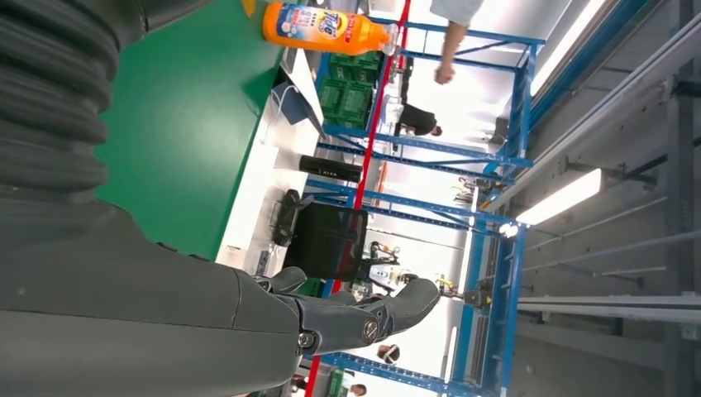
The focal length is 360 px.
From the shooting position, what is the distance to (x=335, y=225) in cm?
215.6

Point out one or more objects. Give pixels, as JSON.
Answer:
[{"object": "upright bottle", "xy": [326, 25]}]
